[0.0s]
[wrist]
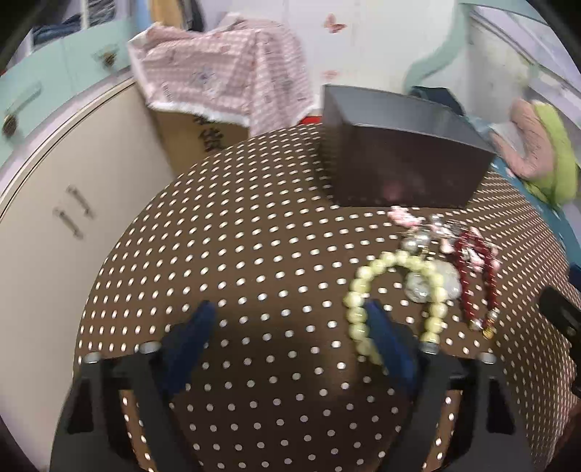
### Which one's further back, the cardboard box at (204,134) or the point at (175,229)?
It's the cardboard box at (204,134).

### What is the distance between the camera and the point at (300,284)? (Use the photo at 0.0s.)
About 13.3 centimeters.

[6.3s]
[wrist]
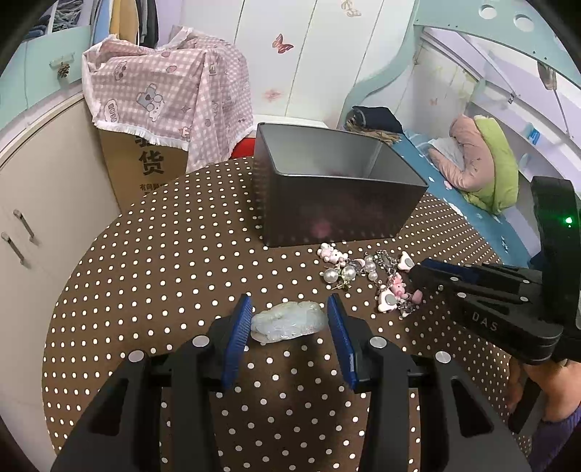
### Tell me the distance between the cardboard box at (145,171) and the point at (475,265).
Approximately 96.0 centimeters.

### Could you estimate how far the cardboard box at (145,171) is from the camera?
Depth: 70.0 centimeters.

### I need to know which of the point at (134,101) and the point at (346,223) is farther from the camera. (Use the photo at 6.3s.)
The point at (134,101) is the farther one.

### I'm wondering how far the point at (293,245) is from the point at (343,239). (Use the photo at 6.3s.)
Looks like 4.7 centimeters.

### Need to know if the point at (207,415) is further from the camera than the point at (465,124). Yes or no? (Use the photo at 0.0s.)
no

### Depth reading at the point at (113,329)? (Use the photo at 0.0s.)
I'd say 10.8 centimeters.

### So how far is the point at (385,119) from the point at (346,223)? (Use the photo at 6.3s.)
Roughly 137.5 centimeters in a straight line.

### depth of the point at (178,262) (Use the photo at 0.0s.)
Somewhere near 14.0 centimeters.

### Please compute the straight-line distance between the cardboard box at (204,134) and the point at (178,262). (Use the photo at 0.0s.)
Straight line: 77.7 centimeters.

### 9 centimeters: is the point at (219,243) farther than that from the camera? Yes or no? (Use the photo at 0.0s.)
yes

